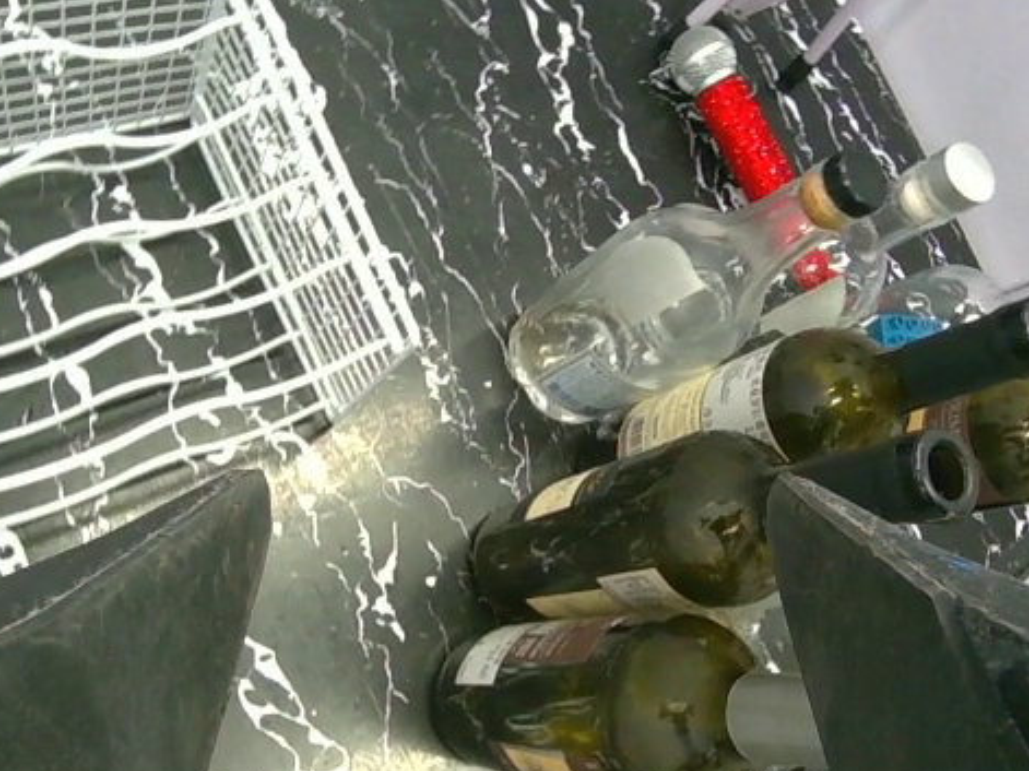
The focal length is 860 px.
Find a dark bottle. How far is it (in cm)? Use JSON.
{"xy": [822, 392], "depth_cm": 37.8}
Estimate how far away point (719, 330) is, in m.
0.431
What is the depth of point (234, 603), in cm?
13.2
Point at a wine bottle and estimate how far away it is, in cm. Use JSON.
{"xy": [654, 715], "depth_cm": 30.5}
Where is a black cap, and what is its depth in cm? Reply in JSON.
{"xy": [857, 184], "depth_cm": 34.5}
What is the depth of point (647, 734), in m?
0.304
